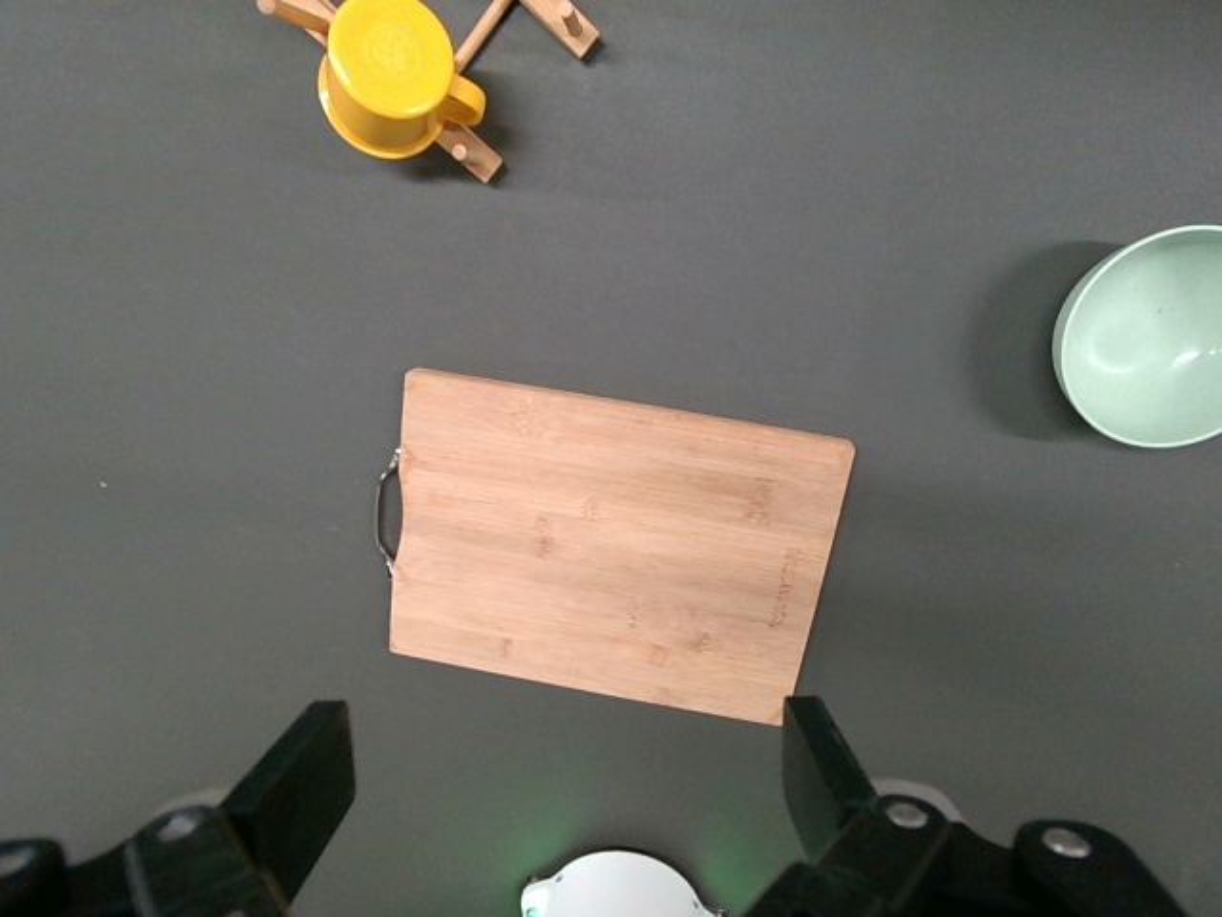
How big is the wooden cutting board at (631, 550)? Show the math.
Physical span: about 32.8 cm
Edge pixels: (401, 508), (821, 585)
Span in pixels = sqrt((821 - 401)^2 + (585 - 508)^2) = 427 px
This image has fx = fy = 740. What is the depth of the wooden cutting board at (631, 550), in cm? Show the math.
Distance from the camera = focal length * physical span / span in pixels = 740 * 32.8 / 427 = 56.8 cm
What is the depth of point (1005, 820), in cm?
60.7
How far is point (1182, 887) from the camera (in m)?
0.608
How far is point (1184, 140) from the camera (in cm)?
46.1
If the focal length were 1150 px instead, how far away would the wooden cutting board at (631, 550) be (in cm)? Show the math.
Distance from the camera = focal length * physical span / span in pixels = 1150 * 32.8 / 427 = 88.3 cm
